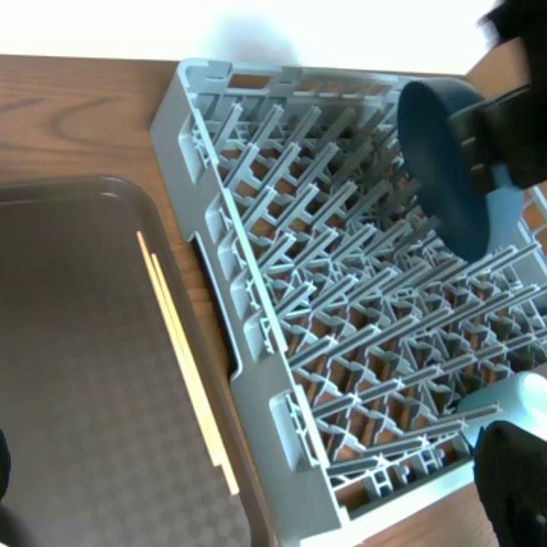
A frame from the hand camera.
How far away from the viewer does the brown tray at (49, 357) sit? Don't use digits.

four hundred twenty-two millimetres

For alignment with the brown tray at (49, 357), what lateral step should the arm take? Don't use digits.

left one hundred sixty-seven millimetres

